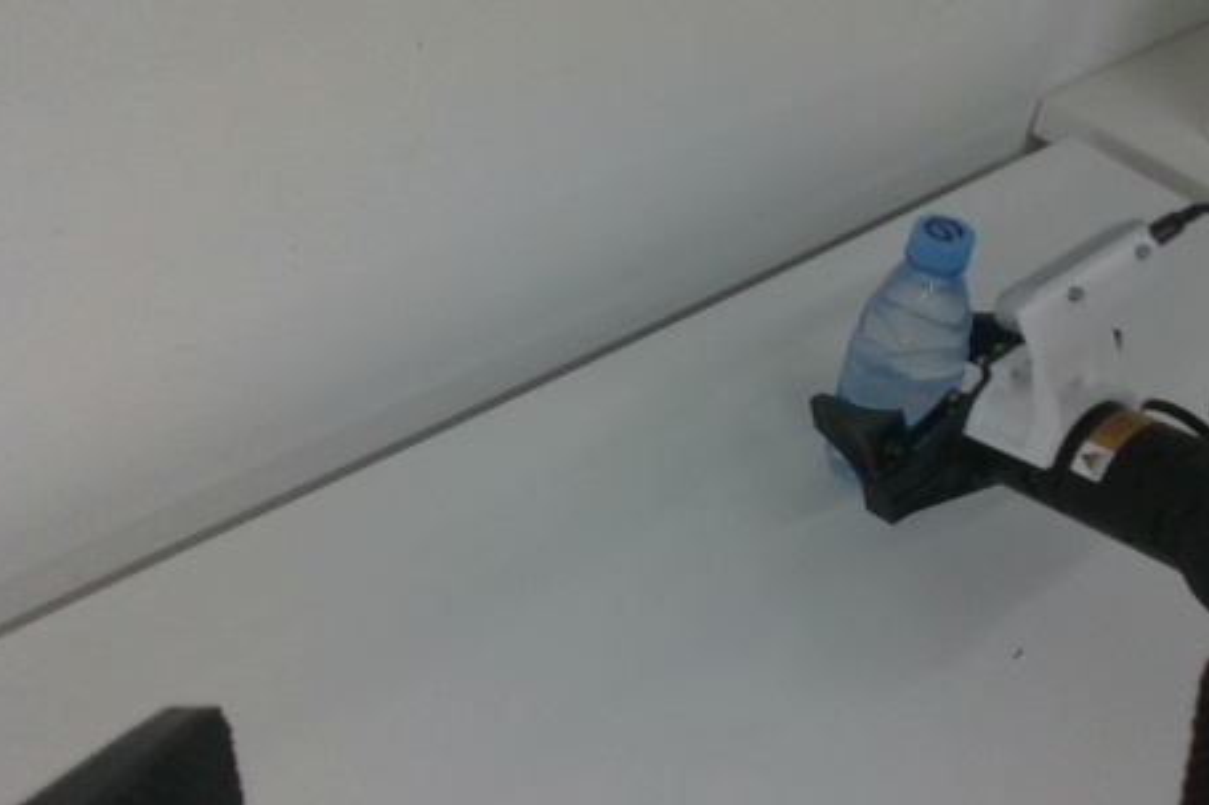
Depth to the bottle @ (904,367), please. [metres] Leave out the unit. 0.620
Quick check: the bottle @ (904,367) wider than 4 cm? Yes
